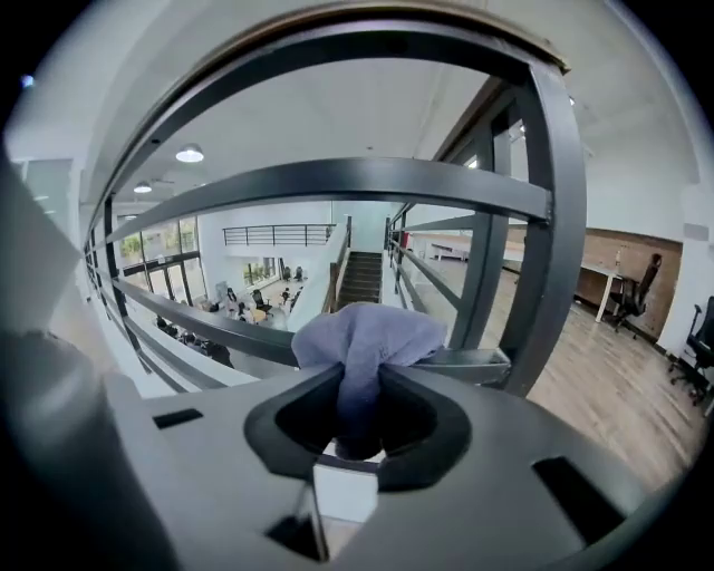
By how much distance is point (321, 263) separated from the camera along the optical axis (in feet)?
12.538

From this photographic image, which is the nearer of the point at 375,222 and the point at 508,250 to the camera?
the point at 508,250

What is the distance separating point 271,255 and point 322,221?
273.3 centimetres

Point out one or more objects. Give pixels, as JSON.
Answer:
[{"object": "bunched blue cloth", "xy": [363, 336]}]

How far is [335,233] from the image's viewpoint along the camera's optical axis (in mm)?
4722

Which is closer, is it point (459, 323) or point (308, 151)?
point (459, 323)

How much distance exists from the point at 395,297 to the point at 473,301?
1.480m

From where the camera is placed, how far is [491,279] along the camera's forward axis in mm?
248

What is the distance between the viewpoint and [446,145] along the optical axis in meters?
0.357

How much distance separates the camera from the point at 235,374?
0.639 meters

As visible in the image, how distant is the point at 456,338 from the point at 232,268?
33.322 feet

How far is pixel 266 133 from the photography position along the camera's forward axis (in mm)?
3494

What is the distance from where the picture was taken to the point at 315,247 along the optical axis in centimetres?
650.7

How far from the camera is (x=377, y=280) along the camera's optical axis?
524.5 cm

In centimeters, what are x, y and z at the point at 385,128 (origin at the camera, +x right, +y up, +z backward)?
(71.8, 414.6, -369.2)

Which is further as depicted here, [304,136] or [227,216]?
[227,216]

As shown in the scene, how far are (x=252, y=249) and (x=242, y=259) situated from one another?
7.493 ft

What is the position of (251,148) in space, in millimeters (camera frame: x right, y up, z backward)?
(-3478, 4205, -4055)
